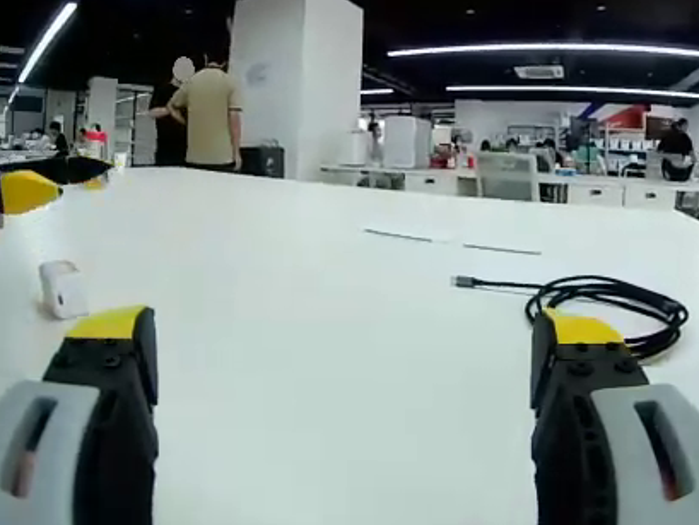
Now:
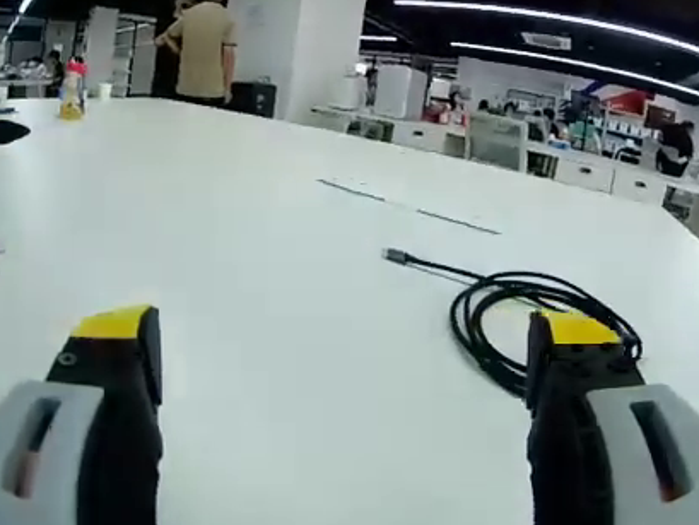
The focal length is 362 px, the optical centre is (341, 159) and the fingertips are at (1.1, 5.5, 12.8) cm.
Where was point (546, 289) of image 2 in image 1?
[600, 288]
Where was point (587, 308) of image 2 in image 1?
[643, 298]
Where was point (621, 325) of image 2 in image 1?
[676, 308]
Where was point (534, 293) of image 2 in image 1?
[590, 292]
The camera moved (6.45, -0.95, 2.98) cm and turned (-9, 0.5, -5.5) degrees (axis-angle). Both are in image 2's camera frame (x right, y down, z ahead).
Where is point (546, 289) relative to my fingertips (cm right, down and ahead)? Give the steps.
Match in image 1: (600, 288)
Lens distortion: too large to triangulate
Depth by eye ≈ 27.5 cm
Right of the camera ≈ 18.5 cm
Down from the camera ≈ 11.8 cm
Offset = (right, down, depth) - fingertips = (18.5, 11.8, 27.5) - (1.1, 5.5, 12.8) = (17.4, 6.3, 14.7) cm
Between the fingers? no
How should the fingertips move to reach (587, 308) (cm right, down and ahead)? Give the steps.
Match in image 1: (643, 298)
Lens distortion: too large to triangulate
Depth by eye ≈ 24.3 cm
Right of the camera ≈ 21.4 cm
Down from the camera ≈ 13.0 cm
Offset = (right, down, depth) - fingertips = (21.4, 13.0, 24.3) - (1.1, 5.5, 12.8) = (20.3, 7.5, 11.5) cm
Between the fingers? no
